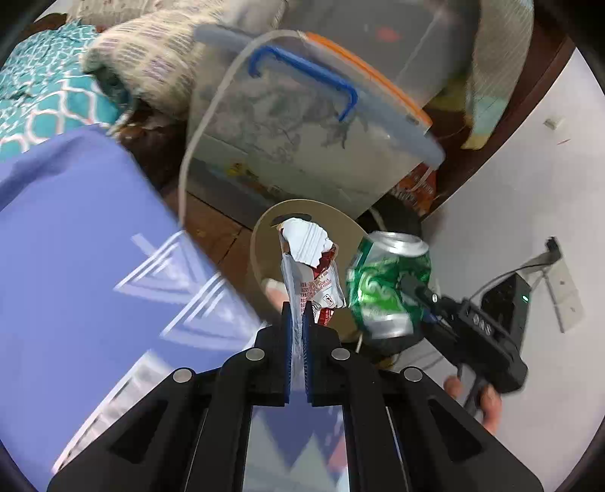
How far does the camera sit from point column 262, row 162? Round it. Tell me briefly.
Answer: The camera is 0.37 m from point column 262, row 162.
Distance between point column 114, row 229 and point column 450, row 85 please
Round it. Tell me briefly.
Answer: Looks like 0.51 m.
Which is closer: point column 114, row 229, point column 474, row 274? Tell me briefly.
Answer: Point column 114, row 229 is the nearer one.
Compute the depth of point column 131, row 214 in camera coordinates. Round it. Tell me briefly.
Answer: I'd estimate 0.20 m.
